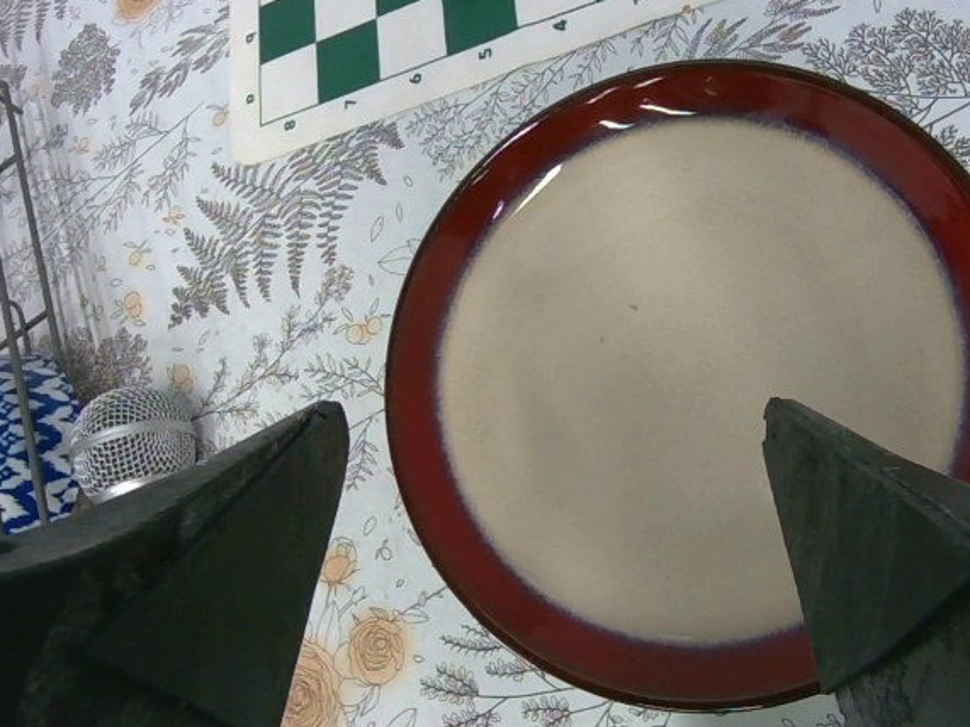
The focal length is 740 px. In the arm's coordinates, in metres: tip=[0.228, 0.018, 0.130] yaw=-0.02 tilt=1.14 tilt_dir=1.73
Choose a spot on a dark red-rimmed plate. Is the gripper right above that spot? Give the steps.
Dark red-rimmed plate: pixel (714, 371)
Where the gripper would land: (670, 448)
Gap right in the image ~ 0.016 m
Gap up in the image ~ 0.024 m
Image right, in the arm's axes = (cos(yaw), sin(yaw)) = (cos(-0.02), sin(-0.02)) = (1.000, -0.020)
Image up, in the arm's axes = (-sin(yaw), cos(yaw)) = (0.020, 1.000)
Move = gap right * image right + gap up * image up = 0.016 * (1.000, -0.020) + 0.024 * (0.020, 1.000) = (0.016, 0.024) m
Target = tip + move = (0.228, 0.018) + (0.016, 0.024) = (0.244, 0.042) m
Distance to move = sqrt(0.016**2 + 0.024**2) = 0.029 m
Lined up (within 0.02 m)? 0.029 >= 0.02, so no
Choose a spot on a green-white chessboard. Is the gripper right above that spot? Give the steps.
Green-white chessboard: pixel (340, 14)
Where the gripper would land: (670, 448)
Gap right in the image ~ -0.169 m
Gap up in the image ~ 0.227 m
Image right, in the arm's axes = (cos(yaw), sin(yaw)) = (cos(-0.02), sin(-0.02)) = (1.000, -0.020)
Image up, in the arm's axes = (-sin(yaw), cos(yaw)) = (0.020, 1.000)
Move = gap right * image right + gap up * image up = -0.169 * (1.000, -0.020) + 0.227 * (0.020, 1.000) = (-0.164, 0.230) m
Target = tip + move = (0.228, 0.018) + (-0.164, 0.230) = (0.064, 0.248) m
Distance to move = sqrt((-0.164)**2 + 0.230**2) = 0.282 m
Lined up (within 0.02 m)? 0.282 >= 0.02, so no
